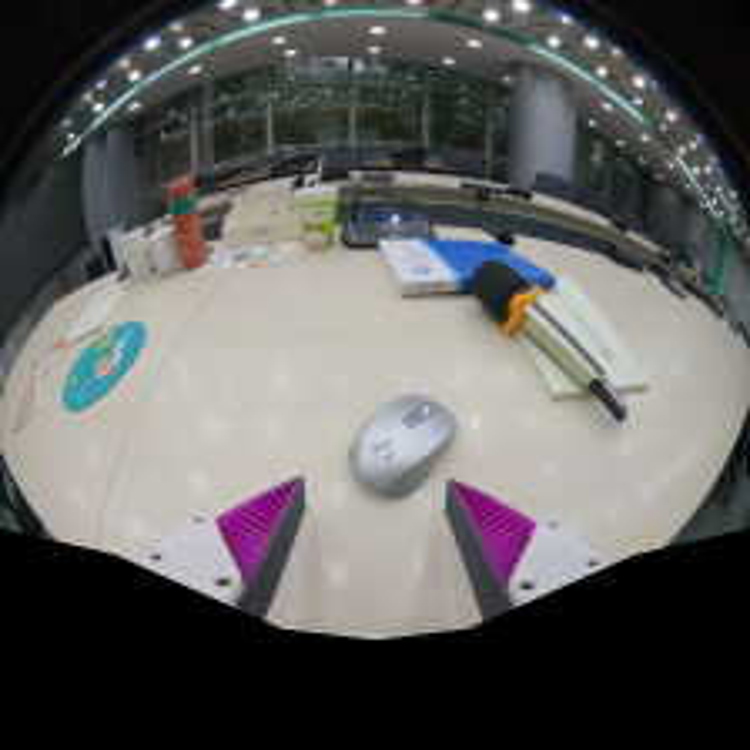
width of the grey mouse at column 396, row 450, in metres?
0.055 m or so.

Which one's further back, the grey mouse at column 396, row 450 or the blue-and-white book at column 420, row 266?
Farther: the blue-and-white book

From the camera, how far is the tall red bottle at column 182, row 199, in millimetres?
The tall red bottle at column 182, row 199 sits about 436 mm away.

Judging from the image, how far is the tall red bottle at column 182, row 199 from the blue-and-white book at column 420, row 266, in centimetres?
Somewhere around 52.9 cm.

